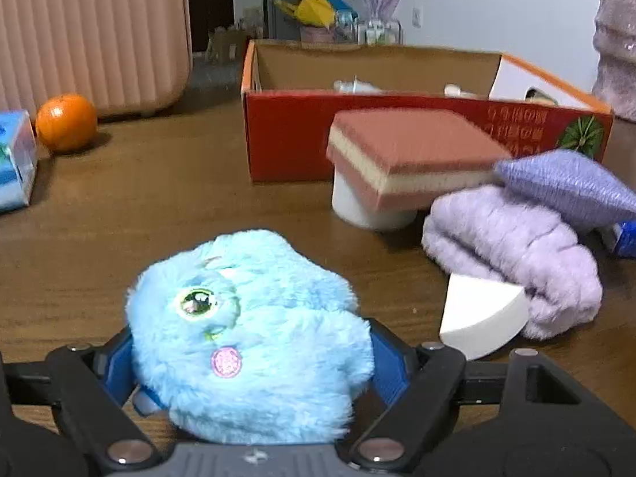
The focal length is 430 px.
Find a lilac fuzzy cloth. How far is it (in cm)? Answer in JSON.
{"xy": [513, 250], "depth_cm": 17.4}
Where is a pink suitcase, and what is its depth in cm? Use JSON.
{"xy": [59, 15], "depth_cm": 37.7}
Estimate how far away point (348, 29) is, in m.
1.97
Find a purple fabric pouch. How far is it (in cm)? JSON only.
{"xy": [571, 181], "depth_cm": 17.1}
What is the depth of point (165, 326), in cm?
12.0
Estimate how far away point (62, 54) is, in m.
0.40
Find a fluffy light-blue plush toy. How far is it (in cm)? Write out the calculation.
Location: (249, 342)
Edge pixels: (131, 339), (370, 334)
Apparent span = √((370 − 131)² + (339 − 334)²) = 239 px
Real span ≈ 7.2 cm
Distance = focal length × real span ÷ apparent span = 430 × 7.2 ÷ 239 = 13.0 cm
